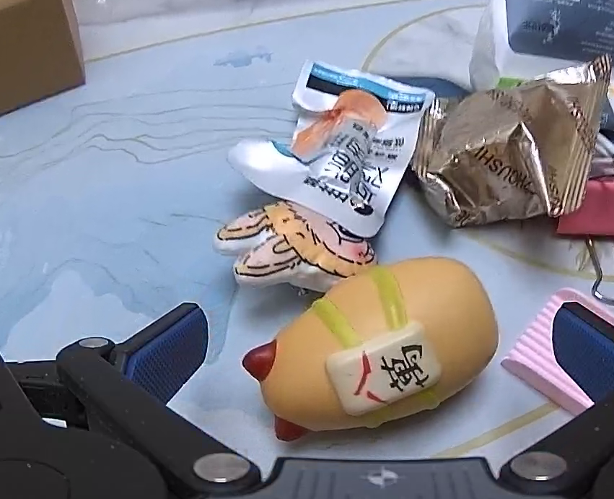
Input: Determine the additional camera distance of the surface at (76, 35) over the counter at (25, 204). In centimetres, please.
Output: With the counter at (25, 204) set to zero depth, the surface at (76, 35) sits at 6.2 cm.
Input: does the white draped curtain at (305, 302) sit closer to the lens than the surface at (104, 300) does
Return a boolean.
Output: I can't find the white draped curtain in this picture.
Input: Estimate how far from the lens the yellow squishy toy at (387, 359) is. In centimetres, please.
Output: Relative to the camera, the yellow squishy toy at (387, 359) sits at a depth of 14.6 cm.
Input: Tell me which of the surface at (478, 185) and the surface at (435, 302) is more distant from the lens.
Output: Checking the surface at (478, 185) against the surface at (435, 302), the farther from the camera turns out to be the surface at (478, 185).
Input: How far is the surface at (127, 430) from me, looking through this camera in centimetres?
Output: Looking through the camera, the surface at (127, 430) is about 7.4 cm away.
